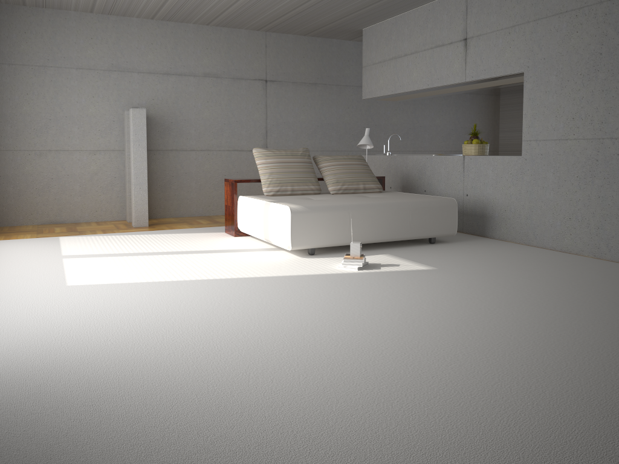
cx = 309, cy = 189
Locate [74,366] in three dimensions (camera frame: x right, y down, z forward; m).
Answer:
(-1.15, 0.87, 2.62)

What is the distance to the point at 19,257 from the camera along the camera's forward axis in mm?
5396

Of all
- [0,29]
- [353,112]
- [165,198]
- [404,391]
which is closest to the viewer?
[404,391]

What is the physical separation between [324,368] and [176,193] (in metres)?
6.57

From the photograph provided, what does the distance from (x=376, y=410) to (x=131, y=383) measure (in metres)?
1.11

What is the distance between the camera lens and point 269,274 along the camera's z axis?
4605mm

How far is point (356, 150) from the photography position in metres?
10.2

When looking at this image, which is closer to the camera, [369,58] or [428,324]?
[428,324]

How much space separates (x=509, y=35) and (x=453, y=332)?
4.33 m

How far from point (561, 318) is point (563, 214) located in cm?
258

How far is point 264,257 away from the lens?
17.7 ft

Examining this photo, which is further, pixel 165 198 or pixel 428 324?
pixel 165 198

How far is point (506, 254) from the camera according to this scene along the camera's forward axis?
18.1 ft

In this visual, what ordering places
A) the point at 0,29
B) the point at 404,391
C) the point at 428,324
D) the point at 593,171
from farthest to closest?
the point at 0,29 > the point at 593,171 > the point at 428,324 > the point at 404,391

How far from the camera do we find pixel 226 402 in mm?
2237

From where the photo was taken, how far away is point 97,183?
8.17 m

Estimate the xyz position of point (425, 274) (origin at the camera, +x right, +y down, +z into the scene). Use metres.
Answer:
(1.00, 0.74, 4.60)

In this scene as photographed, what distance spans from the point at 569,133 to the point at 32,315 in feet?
16.9

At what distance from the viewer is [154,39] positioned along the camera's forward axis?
8.42 m

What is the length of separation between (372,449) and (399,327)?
1355mm

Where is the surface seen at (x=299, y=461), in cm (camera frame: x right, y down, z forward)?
(-3, 92, 181)

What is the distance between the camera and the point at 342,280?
14.4 feet

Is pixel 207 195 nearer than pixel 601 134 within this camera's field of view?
No
